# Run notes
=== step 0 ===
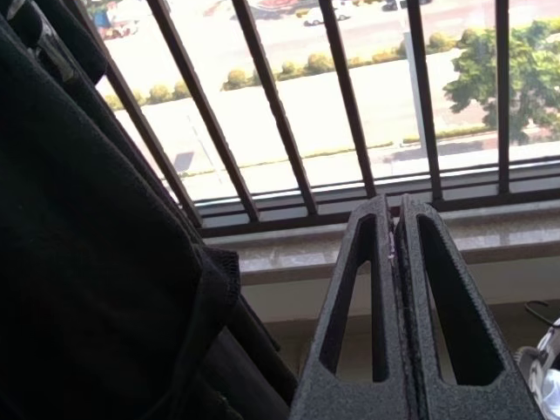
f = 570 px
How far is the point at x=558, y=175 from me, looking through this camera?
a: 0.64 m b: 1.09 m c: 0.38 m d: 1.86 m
b
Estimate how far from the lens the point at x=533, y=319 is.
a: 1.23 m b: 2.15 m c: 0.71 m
a
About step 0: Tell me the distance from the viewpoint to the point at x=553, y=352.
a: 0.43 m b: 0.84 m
b
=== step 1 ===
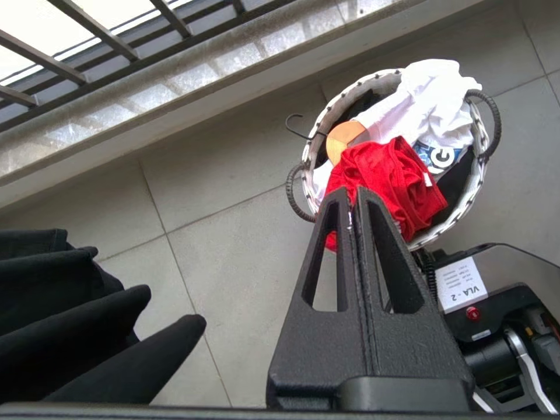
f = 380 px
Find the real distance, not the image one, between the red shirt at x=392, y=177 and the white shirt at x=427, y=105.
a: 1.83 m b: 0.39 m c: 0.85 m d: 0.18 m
d
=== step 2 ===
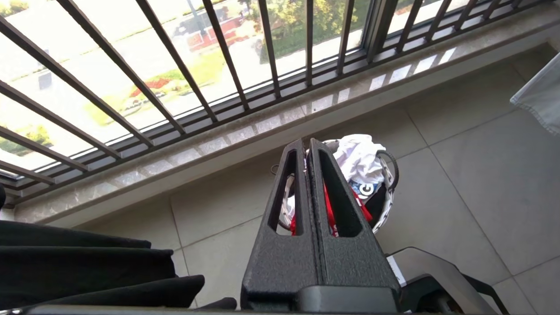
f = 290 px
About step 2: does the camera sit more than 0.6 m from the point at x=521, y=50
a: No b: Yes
b
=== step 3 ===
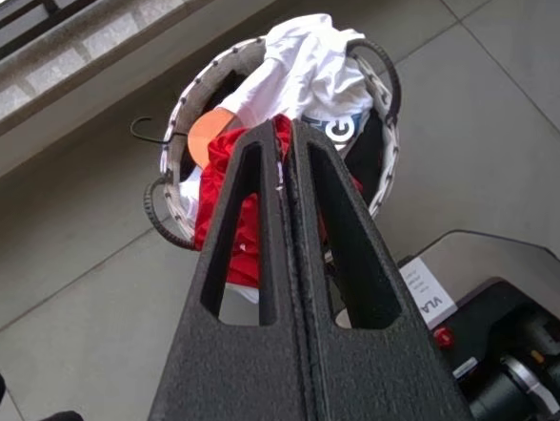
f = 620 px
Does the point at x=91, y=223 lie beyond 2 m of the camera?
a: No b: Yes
a
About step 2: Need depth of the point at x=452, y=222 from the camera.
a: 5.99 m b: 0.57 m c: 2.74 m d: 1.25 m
d
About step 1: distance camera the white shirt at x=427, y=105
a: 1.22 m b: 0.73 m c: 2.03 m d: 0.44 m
b
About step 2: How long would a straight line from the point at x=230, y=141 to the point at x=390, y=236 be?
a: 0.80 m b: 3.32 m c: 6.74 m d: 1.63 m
a
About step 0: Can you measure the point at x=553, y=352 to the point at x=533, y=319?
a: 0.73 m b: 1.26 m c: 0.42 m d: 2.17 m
c
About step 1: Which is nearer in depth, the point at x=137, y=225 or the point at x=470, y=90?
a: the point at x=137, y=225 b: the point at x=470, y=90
b
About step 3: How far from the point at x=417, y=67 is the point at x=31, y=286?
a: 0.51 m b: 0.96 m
b
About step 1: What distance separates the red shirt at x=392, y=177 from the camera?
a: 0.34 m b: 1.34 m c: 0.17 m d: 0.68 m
d
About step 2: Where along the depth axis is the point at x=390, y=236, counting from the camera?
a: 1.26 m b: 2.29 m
a
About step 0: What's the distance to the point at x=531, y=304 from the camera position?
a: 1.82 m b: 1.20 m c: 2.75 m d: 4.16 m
b
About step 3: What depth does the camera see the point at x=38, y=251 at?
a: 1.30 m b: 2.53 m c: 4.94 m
a
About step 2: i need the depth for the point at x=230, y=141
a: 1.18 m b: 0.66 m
a
